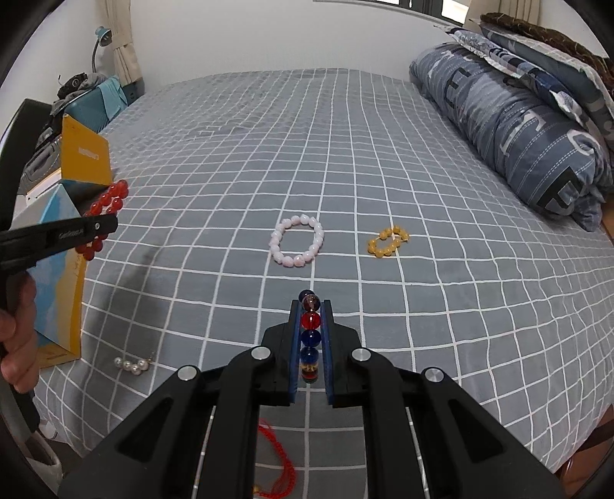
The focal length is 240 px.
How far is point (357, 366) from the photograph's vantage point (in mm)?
68

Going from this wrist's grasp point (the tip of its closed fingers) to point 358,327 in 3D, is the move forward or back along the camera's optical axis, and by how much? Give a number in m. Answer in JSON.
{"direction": "forward", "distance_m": 0.084}

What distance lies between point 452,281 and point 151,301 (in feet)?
1.139

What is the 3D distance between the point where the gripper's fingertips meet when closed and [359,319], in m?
0.103

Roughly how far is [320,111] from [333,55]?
495 mm

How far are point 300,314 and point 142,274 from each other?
24.2 centimetres

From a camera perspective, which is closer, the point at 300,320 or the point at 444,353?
the point at 300,320

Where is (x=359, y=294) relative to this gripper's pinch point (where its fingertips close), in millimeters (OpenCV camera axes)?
(46, 9, 105)

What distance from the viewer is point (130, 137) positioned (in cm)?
57.1

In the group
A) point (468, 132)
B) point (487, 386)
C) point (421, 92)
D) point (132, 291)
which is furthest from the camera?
point (421, 92)

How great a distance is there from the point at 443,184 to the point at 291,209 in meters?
0.290

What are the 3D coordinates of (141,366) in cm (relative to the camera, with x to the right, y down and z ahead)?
(-16.9, 11.4, 16.4)

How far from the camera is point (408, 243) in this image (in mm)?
281

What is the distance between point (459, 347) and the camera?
0.194m

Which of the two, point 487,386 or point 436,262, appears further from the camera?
point 436,262

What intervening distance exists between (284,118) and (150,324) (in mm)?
593

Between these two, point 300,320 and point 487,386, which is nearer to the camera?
point 300,320

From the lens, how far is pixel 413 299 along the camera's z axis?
231mm

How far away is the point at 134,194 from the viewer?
1.130 feet

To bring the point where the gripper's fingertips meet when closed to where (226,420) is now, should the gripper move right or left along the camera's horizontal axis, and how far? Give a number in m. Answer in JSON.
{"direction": "left", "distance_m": 0.022}

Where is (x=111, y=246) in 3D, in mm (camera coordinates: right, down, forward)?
(-307, -5, 260)

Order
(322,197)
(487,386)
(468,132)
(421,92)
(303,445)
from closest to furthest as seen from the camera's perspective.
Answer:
(303,445) → (487,386) → (322,197) → (468,132) → (421,92)

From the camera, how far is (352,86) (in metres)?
0.742

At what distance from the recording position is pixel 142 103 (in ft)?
2.479

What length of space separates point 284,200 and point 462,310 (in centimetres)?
27.2

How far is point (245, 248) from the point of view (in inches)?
10.56

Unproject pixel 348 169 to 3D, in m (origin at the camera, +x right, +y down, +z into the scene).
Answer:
(0.061, -0.142, 0.400)
